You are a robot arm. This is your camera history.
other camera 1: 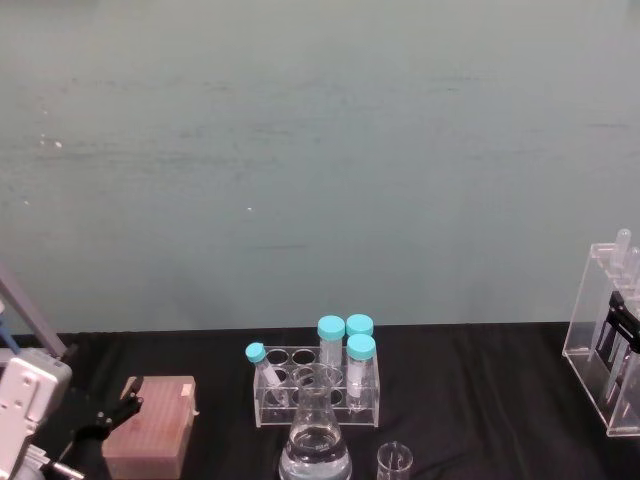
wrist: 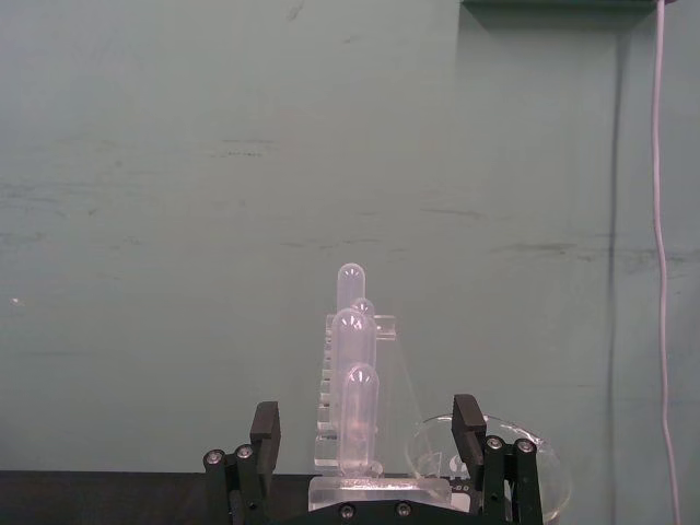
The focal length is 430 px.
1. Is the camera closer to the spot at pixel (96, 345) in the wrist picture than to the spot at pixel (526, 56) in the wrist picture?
No.
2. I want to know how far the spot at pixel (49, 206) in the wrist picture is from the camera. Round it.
60 cm.
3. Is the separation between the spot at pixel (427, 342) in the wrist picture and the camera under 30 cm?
No.
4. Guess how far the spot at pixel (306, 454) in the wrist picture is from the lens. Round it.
Maybe 74 cm.
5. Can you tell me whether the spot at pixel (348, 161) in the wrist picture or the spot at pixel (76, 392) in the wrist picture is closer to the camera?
The spot at pixel (348, 161) in the wrist picture, by the look of it.
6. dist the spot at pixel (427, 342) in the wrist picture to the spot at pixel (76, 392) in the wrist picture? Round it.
I get 57 cm.
